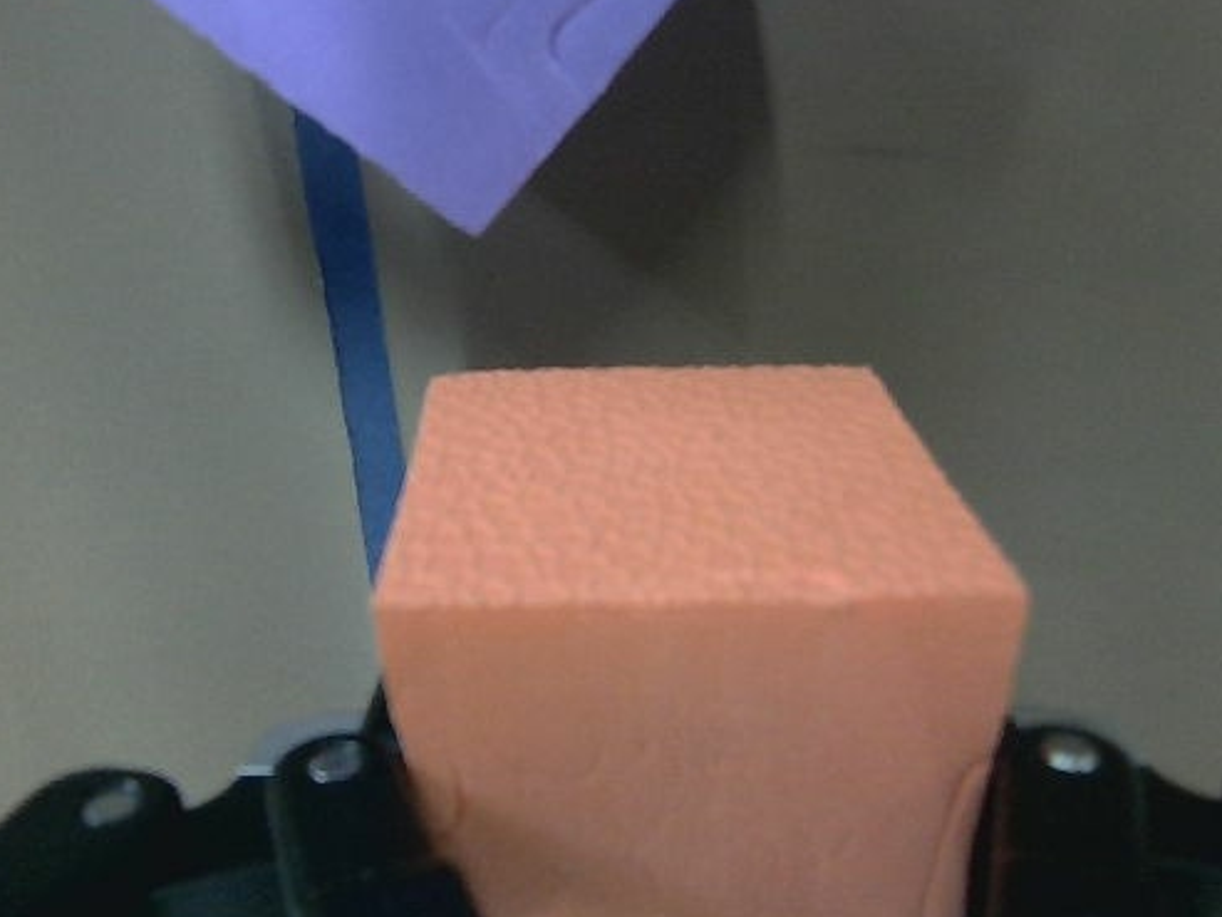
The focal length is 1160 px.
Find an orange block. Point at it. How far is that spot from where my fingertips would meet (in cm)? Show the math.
Where the fingertips would meet: at (669, 644), depth ≈ 15.9 cm
Orange block: at (700, 620), depth ≈ 10.5 cm
Forward = object depth - fingertip depth = 10.5 - 15.9 = -5.4 cm
Right of the fingertips ≈ -0.1 cm
Down from the fingertips ≈ -1.5 cm
Distance = sqrt(forward^2 + right^2 + down^2) = sqrt((-5.4)^2 + (-0.1)^2 + (-1.5)^2) = 5.6 cm
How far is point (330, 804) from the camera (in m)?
0.102
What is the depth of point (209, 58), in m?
0.195
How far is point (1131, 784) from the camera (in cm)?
10.2
